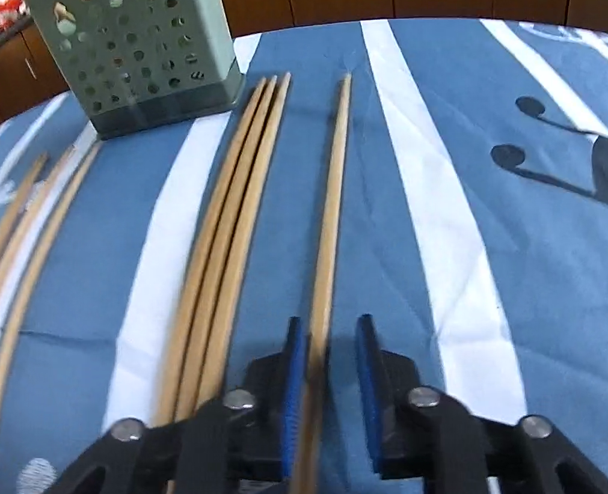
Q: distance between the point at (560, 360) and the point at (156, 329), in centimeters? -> Roughly 16.0 centimetres.
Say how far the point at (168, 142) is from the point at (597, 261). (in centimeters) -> Roughly 26.2 centimetres.
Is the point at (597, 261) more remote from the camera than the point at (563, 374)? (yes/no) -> Yes.
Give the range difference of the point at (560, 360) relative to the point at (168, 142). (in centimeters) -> Roughly -13.1 centimetres.
